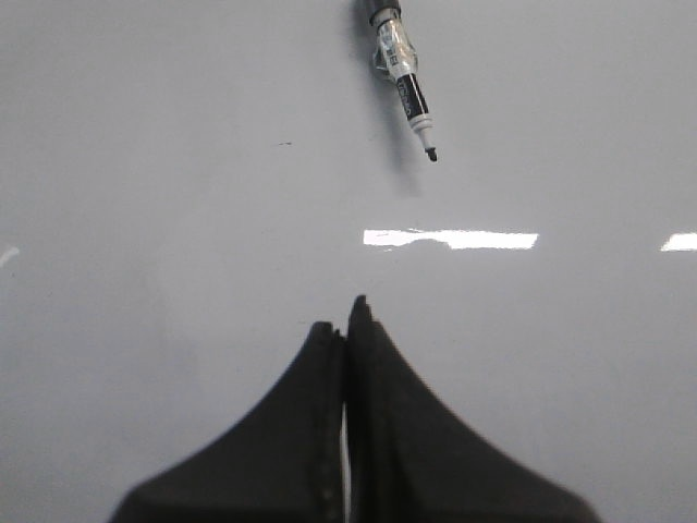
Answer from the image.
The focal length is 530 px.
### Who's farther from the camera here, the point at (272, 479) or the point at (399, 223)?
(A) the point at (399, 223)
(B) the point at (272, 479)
A

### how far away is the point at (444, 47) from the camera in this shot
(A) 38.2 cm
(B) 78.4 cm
A

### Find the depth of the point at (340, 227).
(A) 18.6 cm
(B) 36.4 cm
B

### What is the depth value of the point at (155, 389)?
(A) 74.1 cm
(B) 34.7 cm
B

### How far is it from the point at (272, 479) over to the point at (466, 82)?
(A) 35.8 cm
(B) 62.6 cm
A

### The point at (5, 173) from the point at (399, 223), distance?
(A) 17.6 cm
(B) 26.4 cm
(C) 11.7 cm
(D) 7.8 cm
B

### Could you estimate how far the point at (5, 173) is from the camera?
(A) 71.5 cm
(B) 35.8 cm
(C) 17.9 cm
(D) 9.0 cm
B

